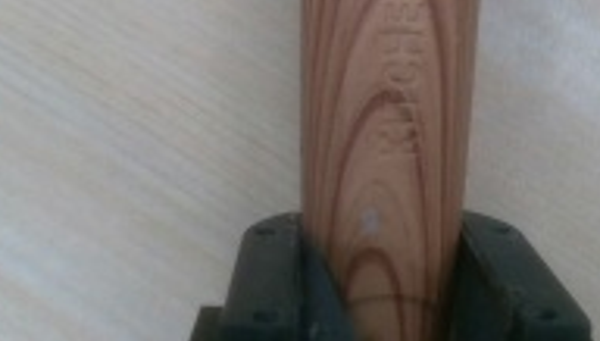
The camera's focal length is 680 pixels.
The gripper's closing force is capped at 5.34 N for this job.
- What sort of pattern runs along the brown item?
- It has a wood-grain pattern of darker curved lines and nested arches.
- Please compare pixel column 335, row 286 and pixel column 89, row 186 and say which is nearer to the camera.
- Pixel column 335, row 286
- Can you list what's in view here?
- A wood-grained handle, dark gripper fingers, a pale surface
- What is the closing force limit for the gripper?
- 5.34 N
- What's the depth to the point located at column 389, row 111?
- 8.4 cm
- From this vantage point, how far off is pixel column 392, row 1?
- 8.1 cm
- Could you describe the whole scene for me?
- A brown, handle-like piece comes down from the top of the photo and sits between two dark gripper fingers. Behind it is a pale, faintly streaked surface, and the picture is a little blurry.
